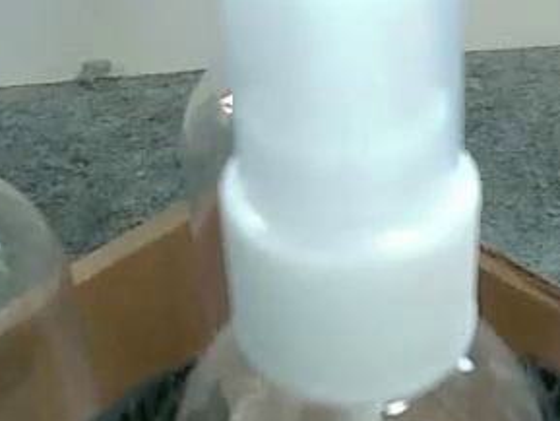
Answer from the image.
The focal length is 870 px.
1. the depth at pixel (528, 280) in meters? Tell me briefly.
Looking through the camera, pixel (528, 280) is about 0.175 m away.
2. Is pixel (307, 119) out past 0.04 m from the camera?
Yep.
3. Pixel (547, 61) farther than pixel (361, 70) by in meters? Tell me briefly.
With pixel (361, 70) set to zero depth, pixel (547, 61) sits at 0.260 m.
